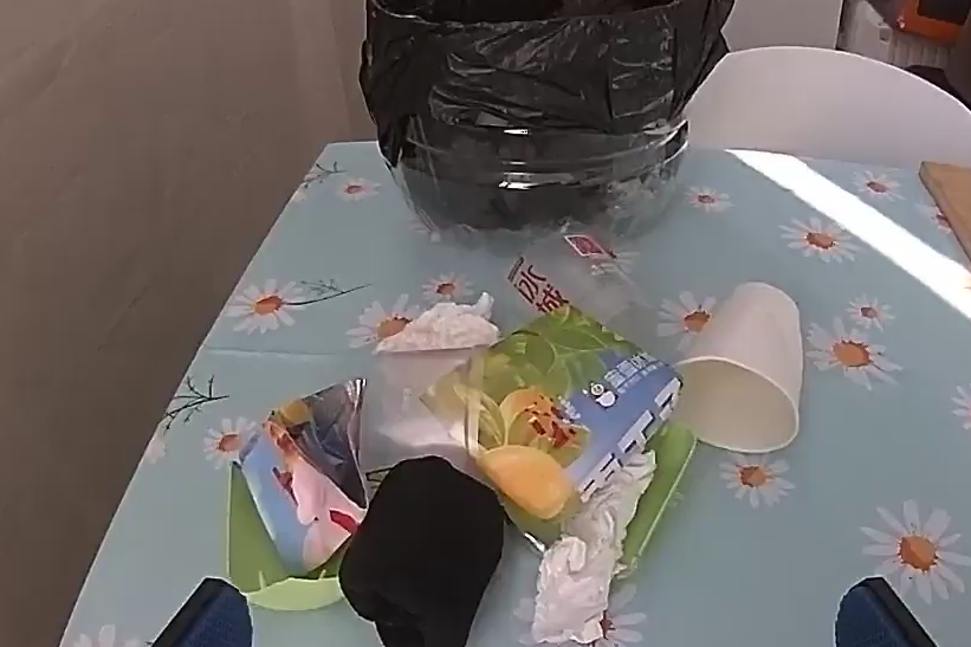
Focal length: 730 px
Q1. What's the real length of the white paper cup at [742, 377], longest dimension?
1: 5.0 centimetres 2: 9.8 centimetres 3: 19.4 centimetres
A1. 2

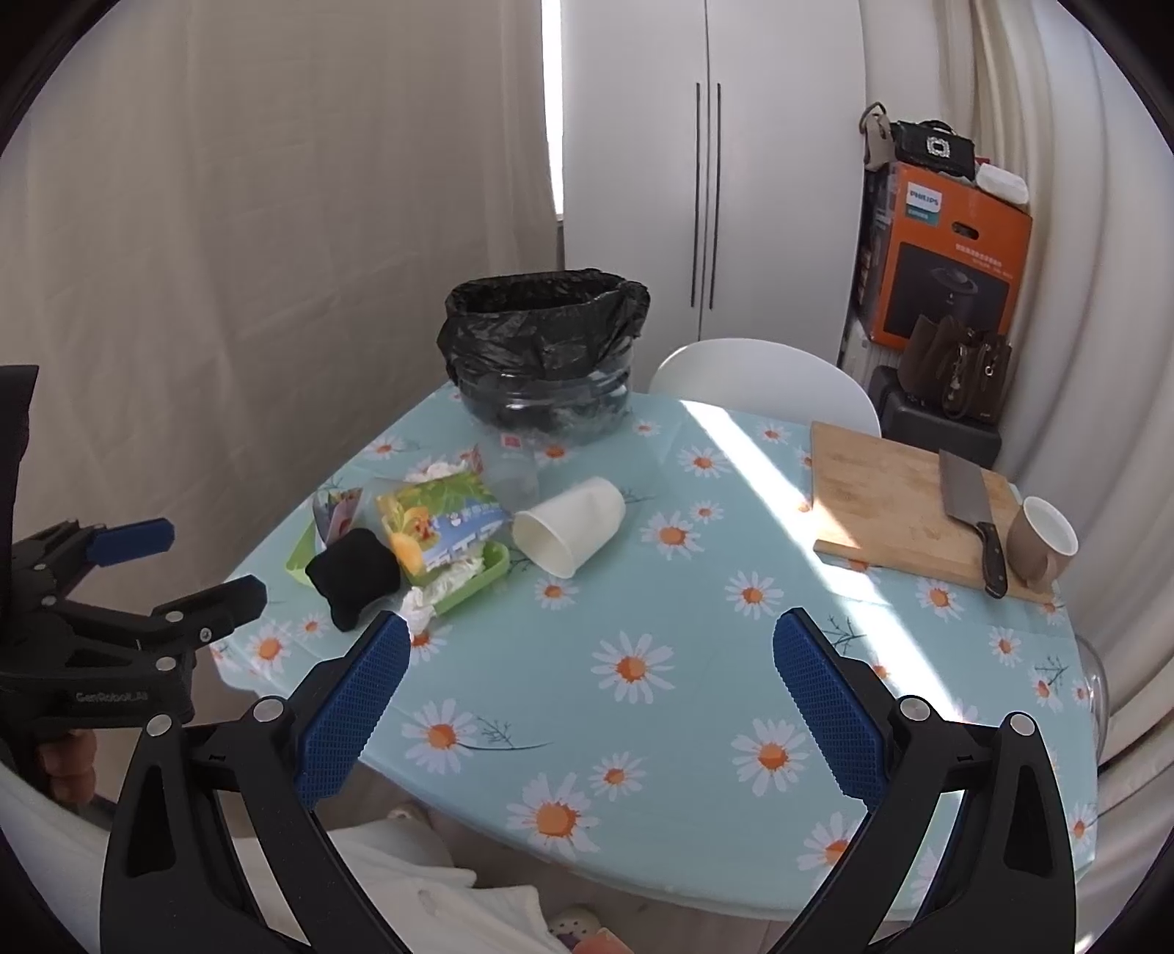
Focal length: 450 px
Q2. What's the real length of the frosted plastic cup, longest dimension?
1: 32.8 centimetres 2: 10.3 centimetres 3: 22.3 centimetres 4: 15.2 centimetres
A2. 2

